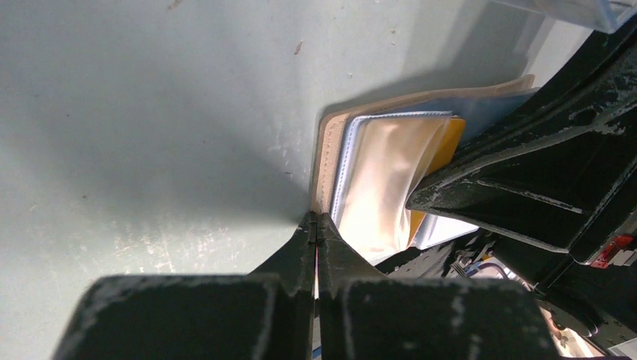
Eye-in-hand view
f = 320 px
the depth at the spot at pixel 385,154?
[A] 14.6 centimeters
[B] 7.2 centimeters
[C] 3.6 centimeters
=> A
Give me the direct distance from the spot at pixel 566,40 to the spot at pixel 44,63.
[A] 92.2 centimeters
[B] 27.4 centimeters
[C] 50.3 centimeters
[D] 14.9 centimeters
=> B
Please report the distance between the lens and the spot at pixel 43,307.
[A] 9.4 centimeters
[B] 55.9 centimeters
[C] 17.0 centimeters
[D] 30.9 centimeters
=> A
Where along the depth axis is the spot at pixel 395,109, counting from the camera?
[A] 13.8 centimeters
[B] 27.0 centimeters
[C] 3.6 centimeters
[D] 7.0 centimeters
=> A
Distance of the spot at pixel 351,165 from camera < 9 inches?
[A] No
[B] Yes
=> B
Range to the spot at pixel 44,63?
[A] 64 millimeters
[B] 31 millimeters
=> A
